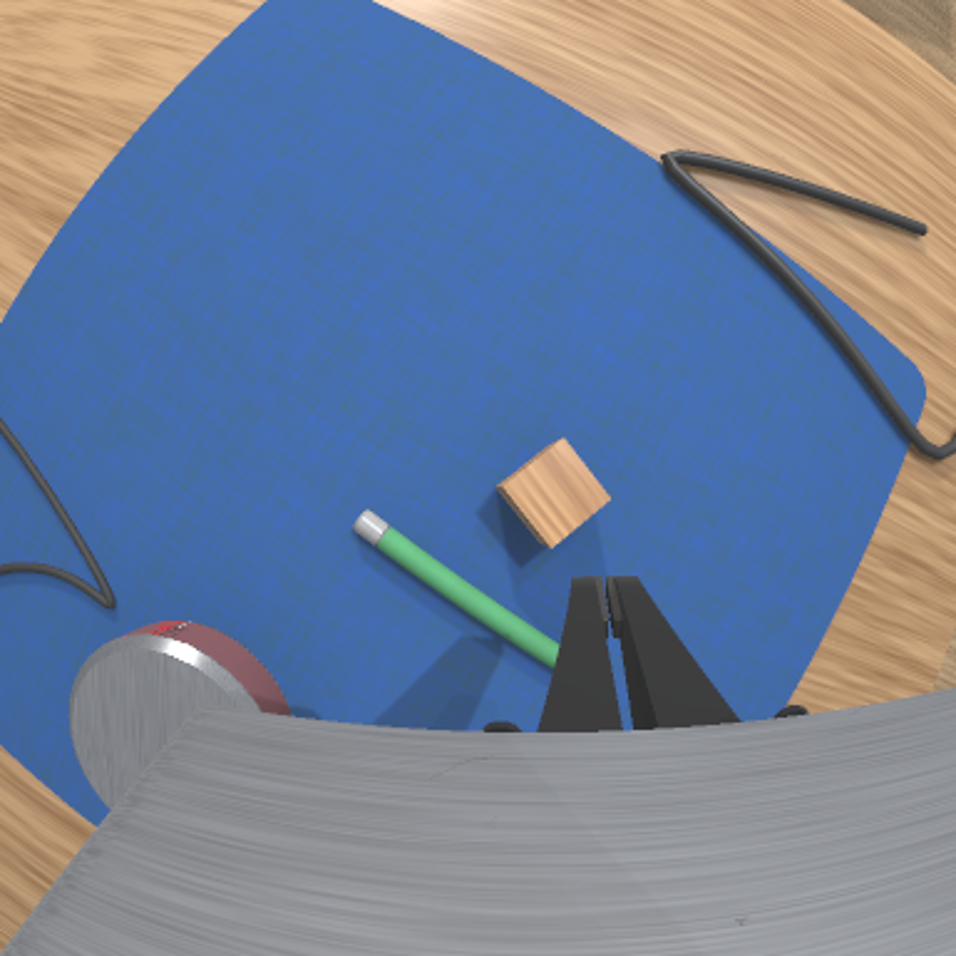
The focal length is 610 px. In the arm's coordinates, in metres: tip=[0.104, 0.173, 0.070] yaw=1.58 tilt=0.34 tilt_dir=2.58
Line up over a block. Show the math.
Block: pixel (554, 492)
Going straight down, the gripper lands at: (545, 553)
Gap right in the image: about -0.001 m
Gap up in the image: about 0.023 m
Image right, in the arm's axes = (cos(yaw), sin(yaw)) = (cos(1.58), sin(1.58)) = (-0.009, 1.000)
Image up, in the arm's axes = (-sin(yaw), cos(yaw)) = (-1.000, -0.009)
Move = gap right * image right + gap up * image up = -0.001 * (-0.009, 1.000) + 0.023 * (-1.000, -0.009) = (-0.023, -0.001) m
Goal = tip + move = (0.104, 0.173) + (-0.023, -0.001) = (0.081, 0.172) m
Distance to move = sqrt((-0.023)^2 + (-0.001)^2) = 0.023 m
Lined up before the move (within 0.02 m)? 0.023 >= 0.02, so no
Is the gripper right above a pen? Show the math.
Pen: pixel (455, 589)
Going straight down, the gripper lands at: (545, 553)
Gap right in the image: about -0.034 m
Gap up in the image: about -0.011 m
Image right, in the arm's axes = (cos(yaw), sin(yaw)) = (cos(1.58), sin(1.58)) = (-0.009, 1.000)
Image up, in the arm's axes = (-sin(yaw), cos(yaw)) = (-1.000, -0.009)
Move = gap right * image right + gap up * image up = -0.034 * (-0.009, 1.000) + (-0.011) * (-1.000, -0.009) = (0.011, -0.034) m
Goal = tip + move = (0.104, 0.173) + (0.011, -0.034) = (0.115, 0.139) m
Distance to move = sqrt(0.011^2 + (-0.034)^2) = 0.036 m
Lined up (within 0.02 m)? 0.036 >= 0.02, so no
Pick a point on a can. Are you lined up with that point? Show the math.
Can: pixel (157, 696)
Going straight down, the gripper lands at: (545, 553)
Gap right in the image: about -0.136 m
Gap up in the image: about -0.047 m
Image right, in the arm's axes = (cos(yaw), sin(yaw)) = (cos(1.58), sin(1.58)) = (-0.009, 1.000)
Image up, in the arm's axes = (-sin(yaw), cos(yaw)) = (-1.000, -0.009)
Move = gap right * image right + gap up * image up = -0.136 * (-0.009, 1.000) + (-0.047) * (-1.000, -0.009) = (0.048, -0.136) m
Goal = tip + move = (0.104, 0.173) + (0.048, -0.136) = (0.152, 0.037) m
Distance to move = sqrt(0.048^2 + (-0.136)^2) = 0.144 m
Lined up (within 0.02 m)? 0.144 >= 0.02, so no
